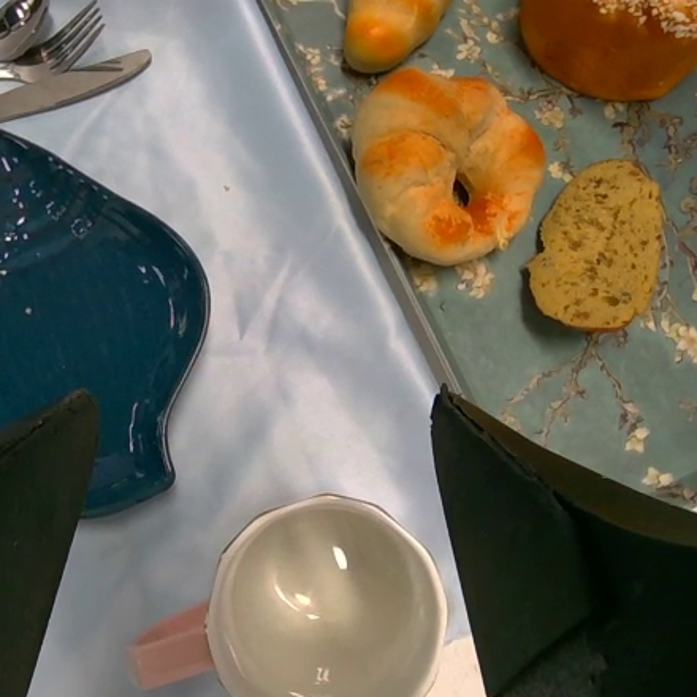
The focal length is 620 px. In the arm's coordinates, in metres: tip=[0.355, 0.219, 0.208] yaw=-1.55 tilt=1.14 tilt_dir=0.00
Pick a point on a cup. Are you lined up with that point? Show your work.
Cup: at (327, 609)
Where the gripper would land if it went straight down: (266, 457)
Error right in the picture: about 0.030 m
Error up in the picture: about -0.075 m
Picture right, in the arm's axes = (cos(yaw), sin(yaw)) = (cos(-1.55), sin(-1.55)) = (0.021, -1.000)
Picture up, in the arm's axes = (-sin(yaw), cos(yaw)) = (1.000, 0.021)
Move = error right * picture right + error up * picture up = 0.030 * (0.021, -1.000) + (-0.075) * (1.000, 0.021) = (-0.074, -0.032) m
Target = tip + move = (0.355, 0.219) + (-0.074, -0.032) = (0.281, 0.187) m
Distance to move = sqrt((-0.074)^2 + (-0.032)^2) = 0.081 m
Lined up (within 0.02 m)? 0.081 >= 0.02, so no
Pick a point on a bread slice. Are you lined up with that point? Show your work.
Bread slice: at (594, 273)
Where the gripper would land if it went straight down: (266, 457)
Error right in the picture: about 0.168 m
Error up in the picture: about 0.093 m
Picture right, in the arm's axes = (cos(yaw), sin(yaw)) = (cos(-1.55), sin(-1.55)) = (0.021, -1.000)
Picture up, in the arm's axes = (-sin(yaw), cos(yaw)) = (1.000, 0.021)
Move = error right * picture right + error up * picture up = 0.168 * (0.021, -1.000) + 0.093 * (1.000, 0.021) = (0.097, -0.166) m
Target = tip + move = (0.355, 0.219) + (0.097, -0.166) = (0.452, 0.053) m
Distance to move = sqrt(0.097^2 + (-0.166)^2) = 0.192 m
Lined up (within 0.02 m)? 0.192 >= 0.02, so no
